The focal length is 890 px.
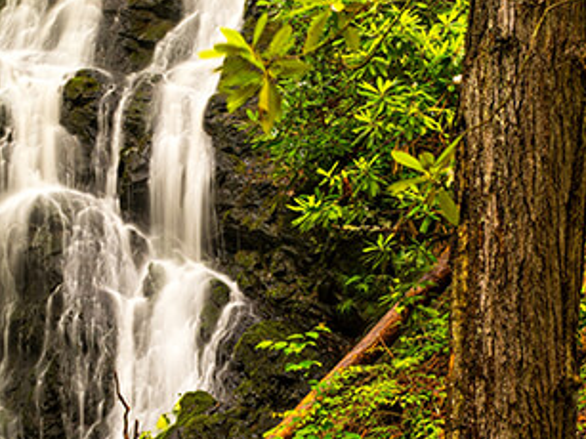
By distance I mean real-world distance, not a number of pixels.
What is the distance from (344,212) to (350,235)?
1.37 meters

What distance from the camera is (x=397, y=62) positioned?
644 centimetres

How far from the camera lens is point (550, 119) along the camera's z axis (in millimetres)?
2894

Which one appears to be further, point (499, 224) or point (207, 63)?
point (207, 63)

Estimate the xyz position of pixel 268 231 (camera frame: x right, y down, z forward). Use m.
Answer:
(-0.29, 0.15, 10.29)

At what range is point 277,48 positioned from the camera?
83.9 inches

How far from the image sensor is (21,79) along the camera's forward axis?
1253 centimetres

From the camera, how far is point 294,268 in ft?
32.6

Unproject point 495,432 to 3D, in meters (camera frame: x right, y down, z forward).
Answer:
(0.63, 0.66, 2.79)

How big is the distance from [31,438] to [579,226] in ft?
26.8

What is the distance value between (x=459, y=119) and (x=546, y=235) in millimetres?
501

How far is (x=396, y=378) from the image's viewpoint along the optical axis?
584 cm

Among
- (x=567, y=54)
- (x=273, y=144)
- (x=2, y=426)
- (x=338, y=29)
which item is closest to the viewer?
(x=338, y=29)

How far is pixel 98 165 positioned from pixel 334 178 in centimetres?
585

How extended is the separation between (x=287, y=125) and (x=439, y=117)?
1.52m

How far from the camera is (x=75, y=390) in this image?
9920mm

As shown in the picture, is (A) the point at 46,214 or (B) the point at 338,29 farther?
(A) the point at 46,214

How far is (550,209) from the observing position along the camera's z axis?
2.86 metres

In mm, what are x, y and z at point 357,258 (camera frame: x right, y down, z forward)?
(629, 391, 8854)

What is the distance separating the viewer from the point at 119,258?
35.4 feet

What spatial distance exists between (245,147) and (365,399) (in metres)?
5.97

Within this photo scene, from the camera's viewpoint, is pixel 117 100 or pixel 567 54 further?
pixel 117 100

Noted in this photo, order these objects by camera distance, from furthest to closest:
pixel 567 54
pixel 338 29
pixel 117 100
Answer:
pixel 117 100
pixel 567 54
pixel 338 29
